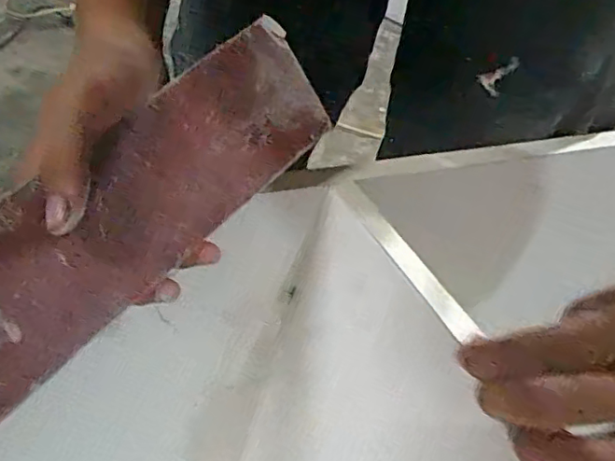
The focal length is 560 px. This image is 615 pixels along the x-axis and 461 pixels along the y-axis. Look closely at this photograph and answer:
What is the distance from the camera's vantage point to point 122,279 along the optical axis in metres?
0.256

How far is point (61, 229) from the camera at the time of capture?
0.219 meters

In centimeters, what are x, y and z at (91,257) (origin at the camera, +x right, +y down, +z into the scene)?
(-10.1, 1.2, 24.7)

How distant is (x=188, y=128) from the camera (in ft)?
0.936

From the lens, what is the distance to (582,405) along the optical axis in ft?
0.733

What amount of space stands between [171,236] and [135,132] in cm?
5.5

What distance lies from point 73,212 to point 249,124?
0.404 ft

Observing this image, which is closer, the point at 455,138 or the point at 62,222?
the point at 62,222

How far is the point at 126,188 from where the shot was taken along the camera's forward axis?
0.258m

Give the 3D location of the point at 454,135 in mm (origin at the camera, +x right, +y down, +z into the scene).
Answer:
(109, -74, 471)

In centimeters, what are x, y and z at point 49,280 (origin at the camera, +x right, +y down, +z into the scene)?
(-11.6, 2.2, 23.3)

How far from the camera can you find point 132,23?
0.279m

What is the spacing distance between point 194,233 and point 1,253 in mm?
97

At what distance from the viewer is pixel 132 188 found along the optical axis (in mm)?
260

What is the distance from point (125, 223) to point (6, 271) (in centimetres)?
6.0

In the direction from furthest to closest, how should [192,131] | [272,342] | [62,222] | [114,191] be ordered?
1. [272,342]
2. [192,131]
3. [114,191]
4. [62,222]

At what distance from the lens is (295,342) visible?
454mm

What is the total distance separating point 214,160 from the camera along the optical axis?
29.5cm

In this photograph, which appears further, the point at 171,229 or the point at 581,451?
the point at 171,229

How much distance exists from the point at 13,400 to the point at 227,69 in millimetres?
201

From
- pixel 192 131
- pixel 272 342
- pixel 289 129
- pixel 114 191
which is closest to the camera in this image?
pixel 114 191

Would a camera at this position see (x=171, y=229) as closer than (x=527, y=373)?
No

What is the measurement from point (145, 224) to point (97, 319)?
5.2 centimetres
